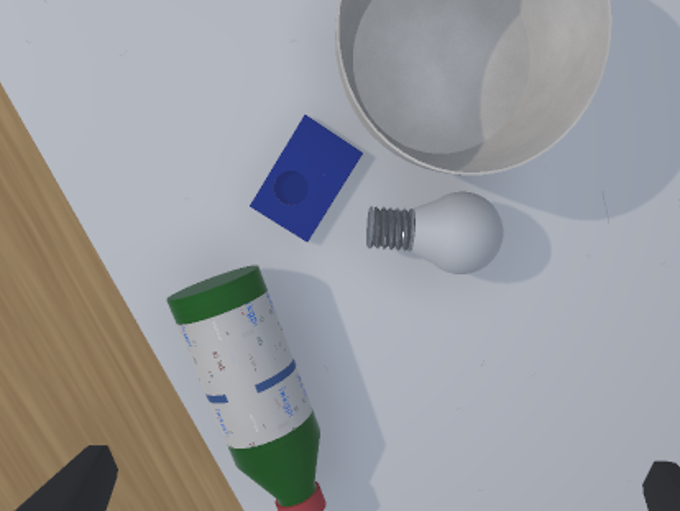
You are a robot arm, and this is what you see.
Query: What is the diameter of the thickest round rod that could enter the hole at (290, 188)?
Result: 2.1cm
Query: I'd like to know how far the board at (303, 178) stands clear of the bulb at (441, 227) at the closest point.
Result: 2.3cm
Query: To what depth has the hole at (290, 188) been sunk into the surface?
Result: 0.5cm
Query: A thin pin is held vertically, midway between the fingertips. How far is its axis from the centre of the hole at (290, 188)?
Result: 5.4cm
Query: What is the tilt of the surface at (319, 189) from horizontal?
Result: 0°
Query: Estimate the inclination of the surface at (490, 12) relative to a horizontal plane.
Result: 0°
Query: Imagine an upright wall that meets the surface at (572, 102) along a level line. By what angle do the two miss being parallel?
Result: 2°
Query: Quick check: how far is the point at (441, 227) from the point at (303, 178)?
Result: 9.2cm
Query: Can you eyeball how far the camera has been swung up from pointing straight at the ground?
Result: 8°
